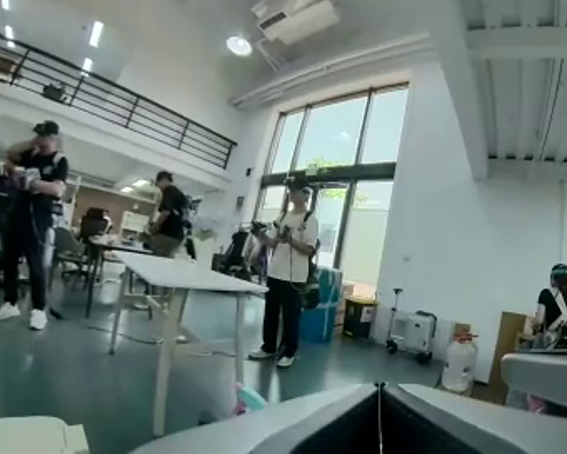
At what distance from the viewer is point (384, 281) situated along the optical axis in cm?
311.9

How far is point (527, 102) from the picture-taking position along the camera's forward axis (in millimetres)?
1386

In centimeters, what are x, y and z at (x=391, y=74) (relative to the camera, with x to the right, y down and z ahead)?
(166.6, -273.4, 383.8)

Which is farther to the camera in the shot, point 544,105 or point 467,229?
point 467,229

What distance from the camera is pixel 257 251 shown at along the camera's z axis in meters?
4.91

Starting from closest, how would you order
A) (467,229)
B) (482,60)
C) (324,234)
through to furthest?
(482,60) → (467,229) → (324,234)

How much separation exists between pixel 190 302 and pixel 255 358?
206.2 cm

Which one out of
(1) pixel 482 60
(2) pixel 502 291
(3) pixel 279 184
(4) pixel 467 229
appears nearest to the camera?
(1) pixel 482 60

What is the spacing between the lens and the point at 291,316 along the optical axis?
2176 millimetres

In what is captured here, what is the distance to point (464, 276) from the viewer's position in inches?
93.69

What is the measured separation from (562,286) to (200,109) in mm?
7153

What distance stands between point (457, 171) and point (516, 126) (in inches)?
41.35

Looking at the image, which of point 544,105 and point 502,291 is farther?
point 502,291

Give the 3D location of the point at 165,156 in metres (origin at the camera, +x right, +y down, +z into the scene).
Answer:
(-2.512, -1.491, 5.485)

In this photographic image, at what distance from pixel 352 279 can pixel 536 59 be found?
11.574 ft

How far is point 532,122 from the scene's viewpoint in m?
1.53

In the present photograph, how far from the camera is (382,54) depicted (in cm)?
372.5

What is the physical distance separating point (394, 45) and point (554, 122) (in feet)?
9.79

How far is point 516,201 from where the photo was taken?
6.915 ft

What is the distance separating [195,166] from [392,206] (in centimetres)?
446.6

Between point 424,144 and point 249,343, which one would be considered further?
point 424,144

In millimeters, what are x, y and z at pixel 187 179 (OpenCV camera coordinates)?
(-2196, -1082, 5999)

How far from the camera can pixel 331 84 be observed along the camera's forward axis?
15.463 ft
